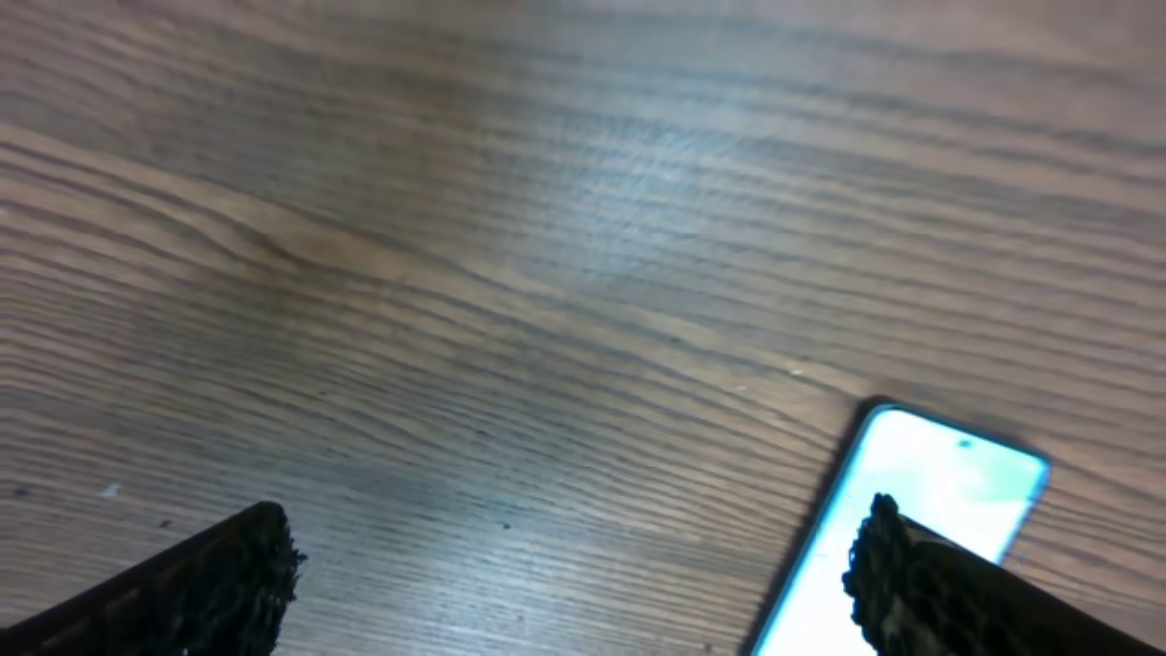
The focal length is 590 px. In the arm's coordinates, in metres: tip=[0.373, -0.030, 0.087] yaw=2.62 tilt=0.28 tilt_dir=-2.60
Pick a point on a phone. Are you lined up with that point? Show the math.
Phone: pixel (966, 481)
Spot straight below the gripper: (538, 376)
Error right in the image ≈ 0.149 m
Error up in the image ≈ -0.040 m
Image right, in the arm's axes = (cos(yaw), sin(yaw)) = (cos(2.62), sin(2.62)) = (-0.867, 0.498)
Image up, in the arm's axes = (-sin(yaw), cos(yaw)) = (-0.498, -0.867)
Move = error right × image right + error up × image up = 0.149 × (-0.867, 0.498) + (-0.040) × (-0.498, -0.867) = (-0.109, 0.109) m
Goal = tip + move = (0.373, -0.030) + (-0.109, 0.109) = (0.264, 0.079) m
Length of the move = √((-0.109)² + 0.109²) = 0.154 m
Lined up (within 0.02 m)? 0.154 ≥ 0.02, so no
